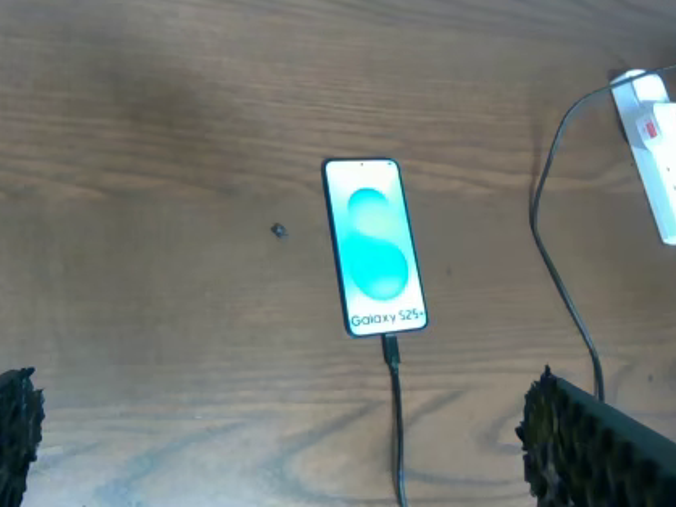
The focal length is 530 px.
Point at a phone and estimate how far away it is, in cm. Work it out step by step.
Pixel: (370, 225)
Endpoints: (361, 158), (387, 331)
Span in the image = √((387 - 361)² + (331 - 158)²) = 175 px
Physical span ≈ 15.7 cm
Depth = focal length · physical span / span in the image = 530 · 15.7 / 175 = 47.5 cm
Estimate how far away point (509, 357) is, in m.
0.479
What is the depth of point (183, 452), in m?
0.381
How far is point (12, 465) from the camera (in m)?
0.087
